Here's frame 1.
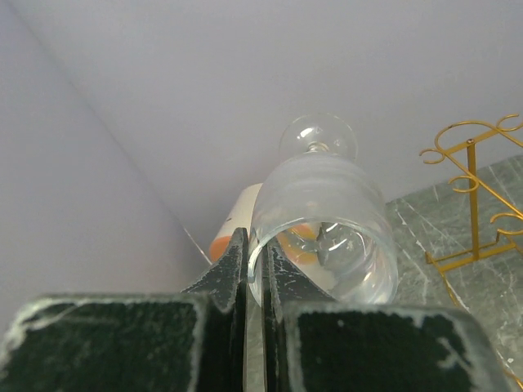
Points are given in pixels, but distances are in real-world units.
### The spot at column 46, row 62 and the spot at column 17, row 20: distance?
Roughly 0.068 m in a straight line.

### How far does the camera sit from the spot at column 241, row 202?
0.712 m or so.

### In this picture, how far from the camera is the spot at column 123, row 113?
The depth is 0.650 m.

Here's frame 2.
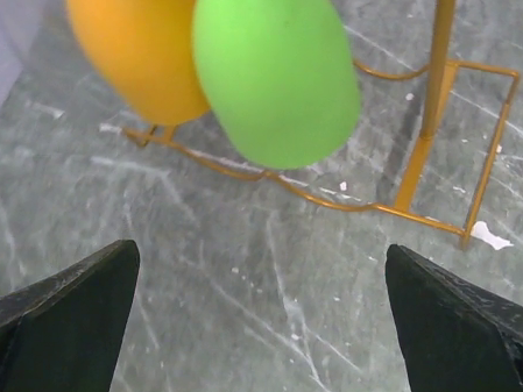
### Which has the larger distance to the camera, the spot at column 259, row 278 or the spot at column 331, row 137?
I think the spot at column 259, row 278.

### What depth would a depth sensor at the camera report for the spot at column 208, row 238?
0.447 m.

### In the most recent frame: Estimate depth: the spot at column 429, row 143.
Close to 0.377 m.

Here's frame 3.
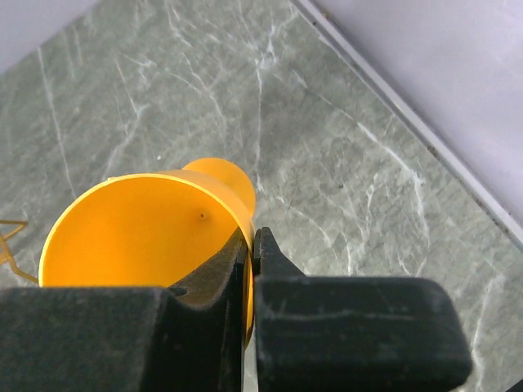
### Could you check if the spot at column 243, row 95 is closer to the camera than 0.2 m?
No

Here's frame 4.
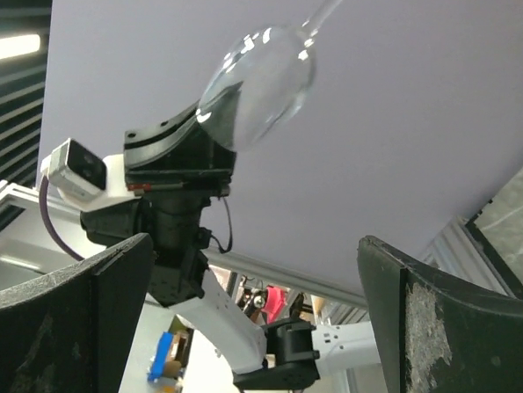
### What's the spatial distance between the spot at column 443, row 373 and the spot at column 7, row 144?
Straight line: 3.357 m.

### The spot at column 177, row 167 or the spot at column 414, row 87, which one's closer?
The spot at column 177, row 167 is nearer.

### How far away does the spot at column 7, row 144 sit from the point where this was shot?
I'd say 2.715 m.

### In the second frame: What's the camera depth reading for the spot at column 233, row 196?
Estimated at 0.456 m.

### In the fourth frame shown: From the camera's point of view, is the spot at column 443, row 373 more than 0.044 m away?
Yes

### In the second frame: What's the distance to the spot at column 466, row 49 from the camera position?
It's roughly 0.447 m from the lens.

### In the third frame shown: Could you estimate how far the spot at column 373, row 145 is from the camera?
About 0.379 m.

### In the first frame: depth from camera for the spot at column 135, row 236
That's 0.619 m.

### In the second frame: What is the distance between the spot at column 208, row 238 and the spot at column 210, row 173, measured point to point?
It's about 0.069 m.

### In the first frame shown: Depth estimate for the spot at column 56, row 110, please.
That's 0.534 m.

